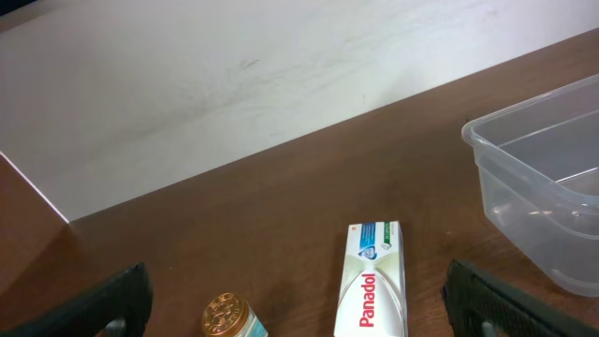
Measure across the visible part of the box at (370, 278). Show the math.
Physical span ≈ 5.2 cm
Endpoints: (342, 278), (403, 278)
Span in the image = 403 - 342 = 61 px
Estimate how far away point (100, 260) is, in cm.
48.8
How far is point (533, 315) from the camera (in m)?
0.061
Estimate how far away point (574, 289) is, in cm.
21.5
